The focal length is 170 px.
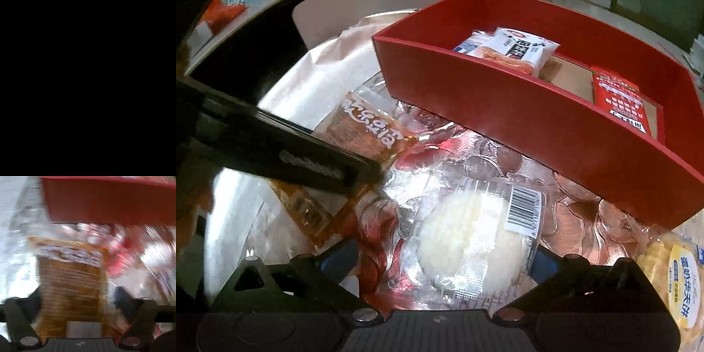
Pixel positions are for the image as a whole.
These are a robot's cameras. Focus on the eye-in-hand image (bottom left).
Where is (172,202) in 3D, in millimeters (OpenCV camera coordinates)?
(83, -58, 147)

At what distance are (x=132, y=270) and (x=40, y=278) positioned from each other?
91 mm

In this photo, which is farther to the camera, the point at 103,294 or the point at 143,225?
the point at 143,225

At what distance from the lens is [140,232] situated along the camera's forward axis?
0.19 meters

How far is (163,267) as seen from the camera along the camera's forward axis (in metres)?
0.17

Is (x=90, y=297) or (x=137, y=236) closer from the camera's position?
(x=90, y=297)

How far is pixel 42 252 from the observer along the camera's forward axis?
14.3 centimetres

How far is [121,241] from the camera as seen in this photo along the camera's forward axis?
0.18 m

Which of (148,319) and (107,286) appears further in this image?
(107,286)

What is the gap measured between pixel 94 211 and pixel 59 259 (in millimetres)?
61

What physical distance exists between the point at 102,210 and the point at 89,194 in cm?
2.7

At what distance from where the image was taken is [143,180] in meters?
0.13

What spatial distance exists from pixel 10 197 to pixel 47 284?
0.443ft

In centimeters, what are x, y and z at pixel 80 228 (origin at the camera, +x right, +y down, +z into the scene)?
(-0.8, -3.8, 18.4)

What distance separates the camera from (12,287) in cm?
16.0

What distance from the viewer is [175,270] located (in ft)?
0.57

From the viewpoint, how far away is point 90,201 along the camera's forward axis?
0.15m

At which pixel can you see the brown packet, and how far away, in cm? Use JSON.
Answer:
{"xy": [72, 285], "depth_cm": 14.2}
